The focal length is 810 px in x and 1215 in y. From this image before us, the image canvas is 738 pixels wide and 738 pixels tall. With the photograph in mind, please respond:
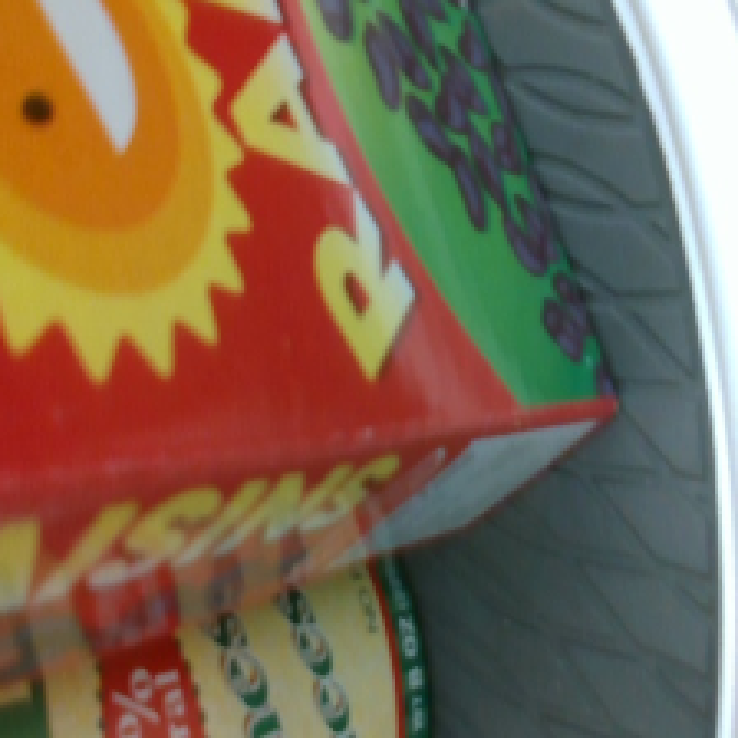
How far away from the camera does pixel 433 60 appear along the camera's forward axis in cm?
12.5

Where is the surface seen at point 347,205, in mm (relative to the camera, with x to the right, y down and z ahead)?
(-4, -13, 94)

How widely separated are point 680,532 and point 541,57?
58mm

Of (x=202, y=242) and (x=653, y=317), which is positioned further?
(x=653, y=317)

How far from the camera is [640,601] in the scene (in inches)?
5.22

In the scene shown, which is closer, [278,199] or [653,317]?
[278,199]

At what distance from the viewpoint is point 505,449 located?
0.371 feet

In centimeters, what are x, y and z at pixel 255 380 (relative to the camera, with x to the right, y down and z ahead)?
(-1.1, 0.1, 7.4)

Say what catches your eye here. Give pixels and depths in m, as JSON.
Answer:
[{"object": "red raisin box", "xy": [248, 331], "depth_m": 0.075}]

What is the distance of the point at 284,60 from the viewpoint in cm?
9.4

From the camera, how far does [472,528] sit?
0.497 ft

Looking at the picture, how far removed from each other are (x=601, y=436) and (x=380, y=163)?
5.6cm

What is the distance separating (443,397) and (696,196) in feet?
0.18

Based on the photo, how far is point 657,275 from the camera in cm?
13.1

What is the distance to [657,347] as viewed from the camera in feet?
0.43

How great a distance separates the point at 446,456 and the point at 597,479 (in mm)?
47

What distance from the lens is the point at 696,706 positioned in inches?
5.01
